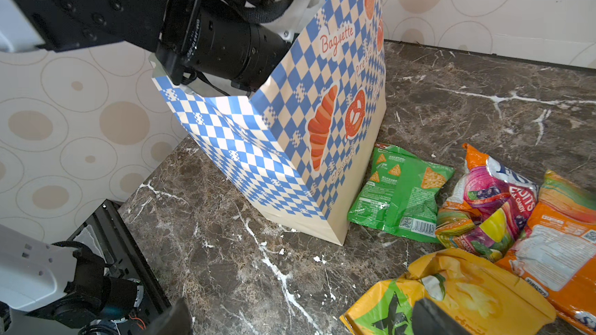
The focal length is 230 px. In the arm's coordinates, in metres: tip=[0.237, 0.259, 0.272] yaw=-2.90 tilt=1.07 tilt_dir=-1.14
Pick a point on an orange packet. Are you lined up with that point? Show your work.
Orange packet: pixel (572, 256)
Where the gripper would land if it went straight down: (361, 330)
Offset right in the picture ≈ 0.231 m
Offset up in the picture ≈ 0.059 m
Picture right, in the arm's axes = (cos(yaw), sin(yaw)) = (cos(-2.90), sin(-2.90)) = (-0.971, -0.239)
Picture up, in the arm's axes = (-sin(yaw), cos(yaw)) = (0.239, -0.971)
Move = offset right · picture right + offset up · picture up = 0.231 · (-0.971, -0.239) + 0.059 · (0.239, -0.971) = (-0.210, -0.112) m
Goal = tip + move = (0.237, 0.259) + (-0.210, -0.112) = (0.027, 0.147) m
Length of the move = √((-0.210)² + (-0.112)²) = 0.238 m
Lined up (within 0.02 m)? 0.238 ≥ 0.02, so no
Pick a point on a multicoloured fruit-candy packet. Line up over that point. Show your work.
Multicoloured fruit-candy packet: pixel (486, 206)
Where the gripper would land if it went straight down: (361, 330)
Offset right in the picture ≈ 0.174 m
Offset up in the picture ≈ 0.121 m
Picture right, in the arm's axes = (cos(yaw), sin(yaw)) = (cos(-2.90), sin(-2.90)) = (-0.971, -0.239)
Picture up, in the arm's axes = (-sin(yaw), cos(yaw)) = (0.239, -0.971)
Move = offset right · picture right + offset up · picture up = 0.174 · (-0.971, -0.239) + 0.121 · (0.239, -0.971) = (-0.140, -0.159) m
Goal = tip + move = (0.237, 0.259) + (-0.140, -0.159) = (0.097, 0.100) m
Length of the move = √((-0.140)² + (-0.159)²) = 0.212 m
Lined up already (within 0.02 m)? 0.212 ≥ 0.02, so no
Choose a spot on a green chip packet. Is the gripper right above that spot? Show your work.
Green chip packet: pixel (401, 195)
Where the gripper would land if it went straight down: (361, 330)
Offset right in the picture ≈ 0.080 m
Offset up in the picture ≈ 0.151 m
Picture right, in the arm's axes = (cos(yaw), sin(yaw)) = (cos(-2.90), sin(-2.90)) = (-0.971, -0.239)
Picture up, in the arm's axes = (-sin(yaw), cos(yaw)) = (0.239, -0.971)
Move = offset right · picture right + offset up · picture up = 0.080 · (-0.971, -0.239) + 0.151 · (0.239, -0.971) = (-0.042, -0.166) m
Goal = tip + move = (0.237, 0.259) + (-0.042, -0.166) = (0.195, 0.093) m
Length of the move = √((-0.042)² + (-0.166)²) = 0.171 m
Lined up (within 0.02 m)? 0.171 ≥ 0.02, so no
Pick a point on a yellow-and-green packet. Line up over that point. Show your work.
Yellow-and-green packet: pixel (473, 284)
Where the gripper would land if it went straight down: (361, 330)
Offset right in the picture ≈ 0.129 m
Offset up in the picture ≈ 0.038 m
Picture right, in the arm's axes = (cos(yaw), sin(yaw)) = (cos(-2.90), sin(-2.90)) = (-0.971, -0.239)
Picture up, in the arm's axes = (-sin(yaw), cos(yaw)) = (0.239, -0.971)
Move = offset right · picture right + offset up · picture up = 0.129 · (-0.971, -0.239) + 0.038 · (0.239, -0.971) = (-0.116, -0.068) m
Goal = tip + move = (0.237, 0.259) + (-0.116, -0.068) = (0.121, 0.191) m
Length of the move = √((-0.116)² + (-0.068)²) = 0.134 m
Lined up already (within 0.02 m)? 0.134 ≥ 0.02, so no
